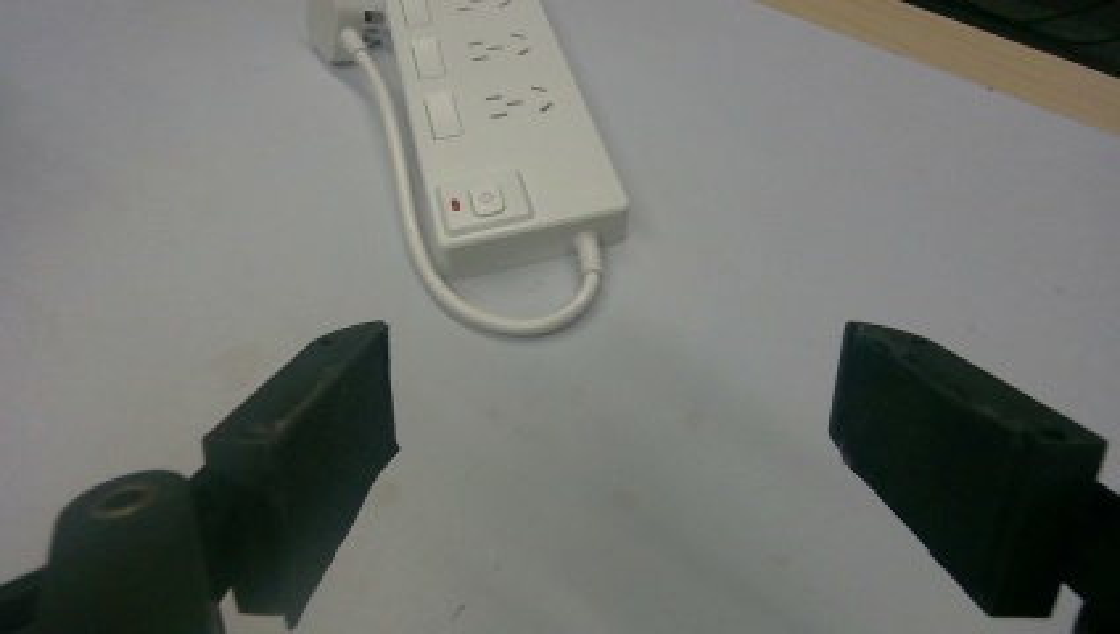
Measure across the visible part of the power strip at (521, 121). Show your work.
Actual size ≈ 8.2 cm
Endpoints: (415, 141), (584, 110)
Size in pixels = √((584 - 415)² + (141 - 110)²) = 172 px
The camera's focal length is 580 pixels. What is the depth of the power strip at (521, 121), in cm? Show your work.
Depth = focal length × actual size / size in pixels = 580 × 8.2 / 172 = 27.7 cm
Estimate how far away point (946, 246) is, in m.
0.269
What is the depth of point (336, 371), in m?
0.080
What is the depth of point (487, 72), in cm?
29.2
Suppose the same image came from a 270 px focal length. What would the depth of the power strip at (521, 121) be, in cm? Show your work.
Depth = focal length × actual size / size in pixels = 270 × 8.2 / 172 = 12.9 cm
